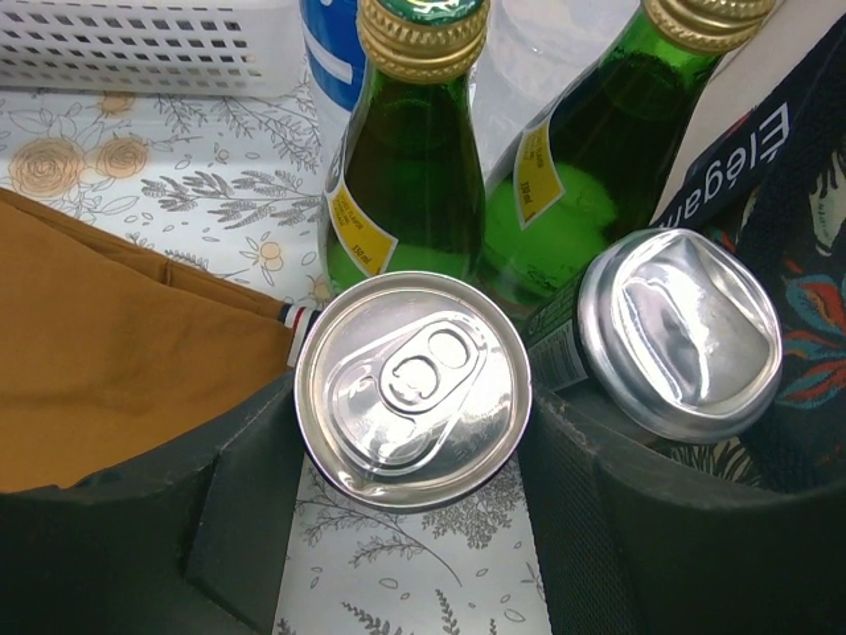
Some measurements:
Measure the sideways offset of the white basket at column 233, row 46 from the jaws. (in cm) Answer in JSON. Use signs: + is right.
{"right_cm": -8.6}
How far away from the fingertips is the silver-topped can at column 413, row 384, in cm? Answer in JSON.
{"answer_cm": 3.1}
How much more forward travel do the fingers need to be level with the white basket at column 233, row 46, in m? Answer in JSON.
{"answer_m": 0.177}
